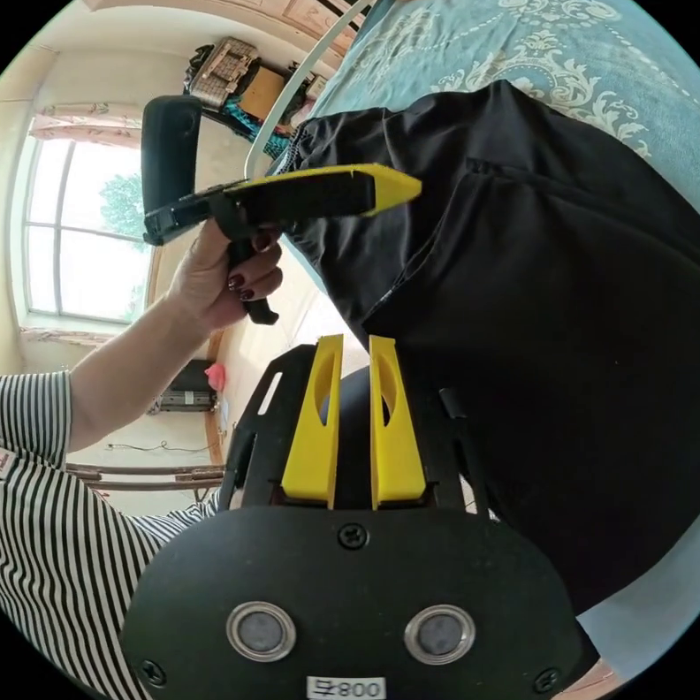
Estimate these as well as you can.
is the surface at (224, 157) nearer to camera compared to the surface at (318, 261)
no
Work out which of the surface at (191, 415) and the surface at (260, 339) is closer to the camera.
surface at (260, 339)
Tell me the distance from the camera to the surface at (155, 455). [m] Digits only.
2.92
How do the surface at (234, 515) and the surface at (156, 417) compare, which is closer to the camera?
surface at (234, 515)
